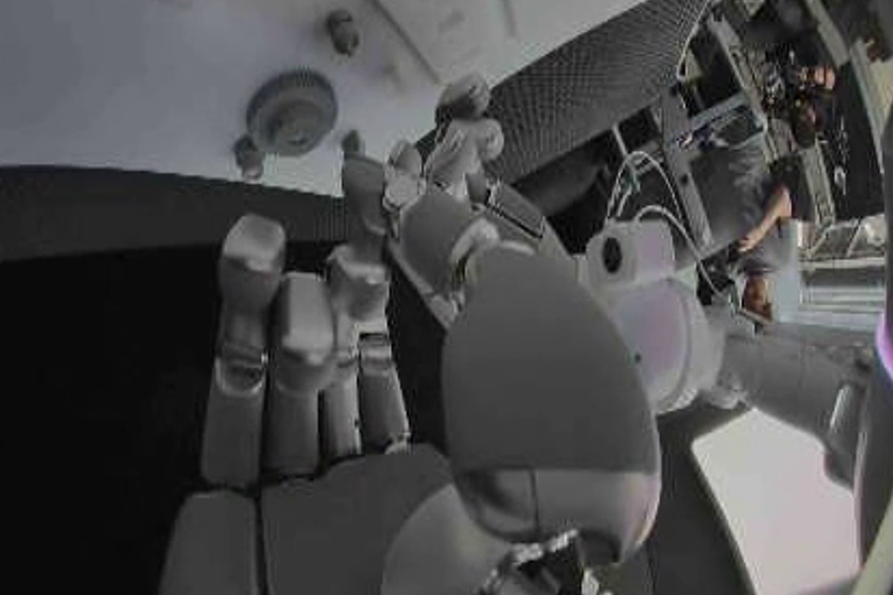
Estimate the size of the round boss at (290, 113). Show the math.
Physical size ≈ 4.7 cm
Opposite edges: (290, 70), (290, 156)
Apparent size = 156 - 70 = 86 px
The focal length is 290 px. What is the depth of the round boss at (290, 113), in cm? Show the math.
Distance from the camera = focal length · physical size / apparent size = 290 · 4.7 / 86 = 15.8 cm
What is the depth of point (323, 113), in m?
0.172
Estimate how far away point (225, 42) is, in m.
0.109
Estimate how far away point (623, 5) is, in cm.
17.2
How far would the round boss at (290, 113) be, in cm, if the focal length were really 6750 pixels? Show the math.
Distance from the camera = focal length · physical size / apparent size = 6750 · 4.7 / 86 = 368.9 cm
